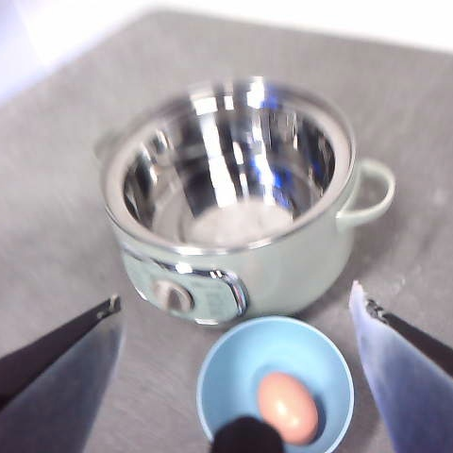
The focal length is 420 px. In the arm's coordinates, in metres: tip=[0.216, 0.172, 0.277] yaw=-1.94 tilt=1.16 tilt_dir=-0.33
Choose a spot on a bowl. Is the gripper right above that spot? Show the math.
Bowl: at (233, 378)
Spot straight below the gripper: (260, 436)
Offset right in the picture: about -0.027 m
Offset up in the picture: about 0.092 m
Picture right, in the arm's axes = (cos(yaw), sin(yaw)) = (cos(-1.94), sin(-1.94)) = (-0.361, -0.933)
Picture up, in the arm's axes = (-sin(yaw), cos(yaw)) = (0.933, -0.361)
Move = offset right * picture right + offset up * picture up = -0.027 * (-0.361, -0.933) + 0.092 * (0.933, -0.361) = (0.096, -0.008) m
Goal = tip + move = (0.216, 0.172) + (0.096, -0.008) = (0.312, 0.164) m
Length of the move = sqrt(0.096^2 + (-0.008)^2) = 0.096 m
Lined up (within 0.02 m)? 0.096 >= 0.02, so no
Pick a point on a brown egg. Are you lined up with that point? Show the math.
Brown egg: at (289, 407)
Spot straight below the gripper: (260, 436)
Offset right in the picture: about 0.018 m
Offset up in the picture: about 0.061 m
Picture right, in the arm's axes = (cos(yaw), sin(yaw)) = (cos(-1.94), sin(-1.94)) = (-0.361, -0.933)
Picture up, in the arm's axes = (-sin(yaw), cos(yaw)) = (0.933, -0.361)
Move = offset right * picture right + offset up * picture up = 0.018 * (-0.361, -0.933) + 0.061 * (0.933, -0.361) = (0.050, -0.039) m
Goal = tip + move = (0.216, 0.172) + (0.050, -0.039) = (0.266, 0.133) m
Length of the move = sqrt(0.050^2 + (-0.039)^2) = 0.063 m
Lined up (within 0.02 m)? 0.063 >= 0.02, so no
